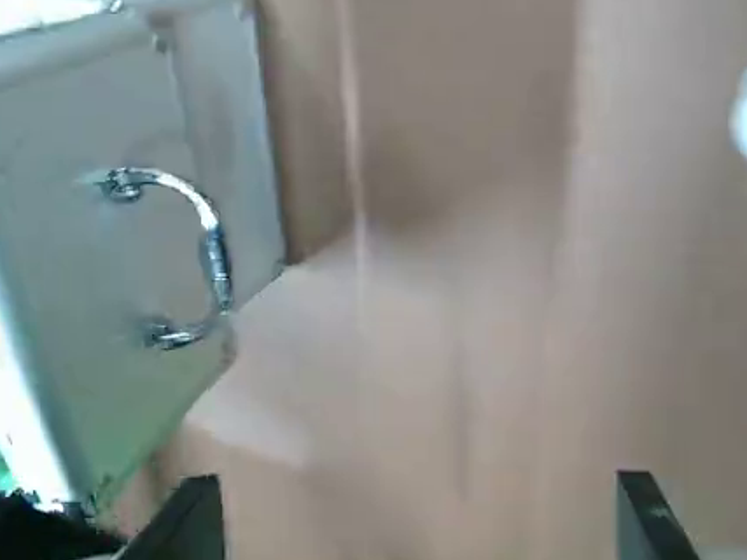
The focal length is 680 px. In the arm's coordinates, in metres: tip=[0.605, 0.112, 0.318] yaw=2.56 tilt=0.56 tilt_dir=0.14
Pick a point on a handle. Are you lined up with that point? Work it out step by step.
Handle: at (123, 184)
Going straight down, the gripper lands at: (668, 114)
Error right in the image: about -0.288 m
Error up in the image: about -0.032 m
Image right, in the arm's axes = (cos(yaw), sin(yaw)) = (cos(2.56), sin(2.56)) = (-0.836, 0.549)
Image up, in the arm's axes = (-sin(yaw), cos(yaw)) = (-0.549, -0.836)
Move = error right * image right + error up * image up = -0.288 * (-0.836, 0.549) + (-0.032) * (-0.549, -0.836) = (0.258, -0.131) m
Goal = tip + move = (0.605, 0.112) + (0.258, -0.131) = (0.863, -0.019) m
Length of the move = sqrt(0.258^2 + (-0.131)^2) = 0.289 m
Lined up (within 0.02 m)? 0.289 >= 0.02, so no
